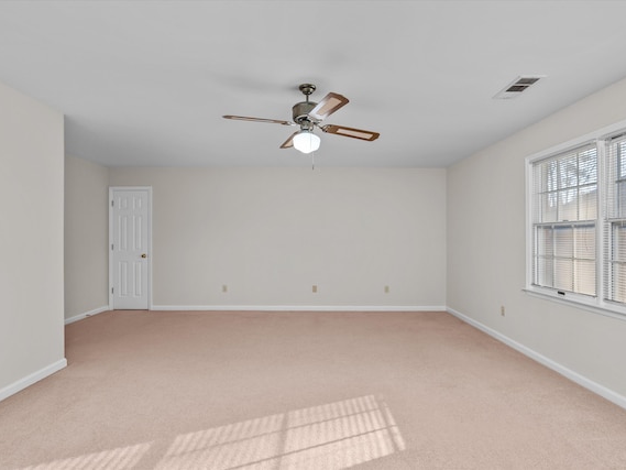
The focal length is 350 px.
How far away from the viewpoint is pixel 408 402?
266 cm

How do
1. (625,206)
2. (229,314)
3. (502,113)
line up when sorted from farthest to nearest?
(229,314), (502,113), (625,206)

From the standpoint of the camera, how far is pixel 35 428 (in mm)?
2290

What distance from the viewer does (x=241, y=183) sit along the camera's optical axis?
6.04 metres

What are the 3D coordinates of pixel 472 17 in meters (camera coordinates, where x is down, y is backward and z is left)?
(-1.16, -1.86, -0.85)

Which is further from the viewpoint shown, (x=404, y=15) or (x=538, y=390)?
(x=538, y=390)

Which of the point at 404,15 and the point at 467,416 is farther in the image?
the point at 467,416

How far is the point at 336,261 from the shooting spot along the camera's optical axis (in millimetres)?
6040

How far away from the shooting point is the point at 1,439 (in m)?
2.17

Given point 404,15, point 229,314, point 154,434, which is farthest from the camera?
point 229,314

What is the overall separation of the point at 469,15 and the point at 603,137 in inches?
70.9

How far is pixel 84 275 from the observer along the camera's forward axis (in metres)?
5.41

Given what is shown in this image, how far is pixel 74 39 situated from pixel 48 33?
0.12 m

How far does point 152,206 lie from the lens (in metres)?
6.02

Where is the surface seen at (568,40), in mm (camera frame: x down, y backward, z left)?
(-1151, -2074, -1508)

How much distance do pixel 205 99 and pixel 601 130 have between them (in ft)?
10.6

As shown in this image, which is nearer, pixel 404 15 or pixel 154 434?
pixel 404 15

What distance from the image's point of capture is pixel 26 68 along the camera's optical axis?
8.12ft

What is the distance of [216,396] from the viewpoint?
275 centimetres

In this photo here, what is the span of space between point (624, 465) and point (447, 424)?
911 mm

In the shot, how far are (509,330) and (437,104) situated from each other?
273cm

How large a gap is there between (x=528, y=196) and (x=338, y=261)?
3086mm

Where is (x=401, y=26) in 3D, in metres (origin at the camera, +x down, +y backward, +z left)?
(-1.16, -1.95, -0.49)
